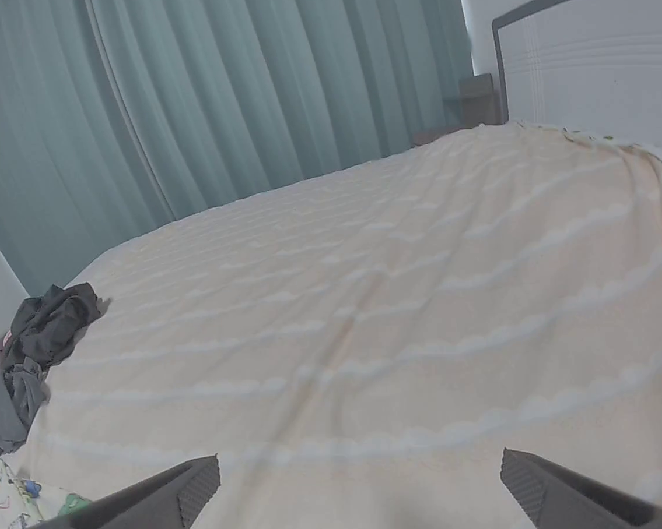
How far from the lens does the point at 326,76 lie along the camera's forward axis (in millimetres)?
1324

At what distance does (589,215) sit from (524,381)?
0.198 m

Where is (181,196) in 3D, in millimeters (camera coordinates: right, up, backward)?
(-817, 389, -1583)

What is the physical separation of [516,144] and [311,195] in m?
0.582

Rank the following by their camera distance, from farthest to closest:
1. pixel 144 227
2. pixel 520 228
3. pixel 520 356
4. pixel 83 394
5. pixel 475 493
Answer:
pixel 144 227, pixel 83 394, pixel 520 228, pixel 520 356, pixel 475 493

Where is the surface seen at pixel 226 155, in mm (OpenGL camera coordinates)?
(-535, 562, -1497)

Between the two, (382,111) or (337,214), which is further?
(382,111)

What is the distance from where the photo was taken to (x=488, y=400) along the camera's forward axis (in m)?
0.184

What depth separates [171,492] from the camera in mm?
58

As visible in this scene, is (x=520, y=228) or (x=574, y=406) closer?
(x=574, y=406)

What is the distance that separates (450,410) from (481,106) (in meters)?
1.319

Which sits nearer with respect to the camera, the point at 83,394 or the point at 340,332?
the point at 340,332

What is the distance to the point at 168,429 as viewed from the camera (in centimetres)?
25.2

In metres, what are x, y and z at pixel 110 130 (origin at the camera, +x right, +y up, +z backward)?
(-1.172, 0.747, -1.376)

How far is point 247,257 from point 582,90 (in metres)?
0.910

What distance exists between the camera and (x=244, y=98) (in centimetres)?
136.7

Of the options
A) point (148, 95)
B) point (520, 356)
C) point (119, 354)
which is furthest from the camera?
point (148, 95)

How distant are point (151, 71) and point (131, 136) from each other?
13.52 inches

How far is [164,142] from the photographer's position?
4.725 ft

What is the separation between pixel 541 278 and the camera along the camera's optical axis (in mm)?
242

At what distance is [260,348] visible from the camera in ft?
1.066

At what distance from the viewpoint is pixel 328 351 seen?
11.22 inches

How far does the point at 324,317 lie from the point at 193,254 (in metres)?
0.555
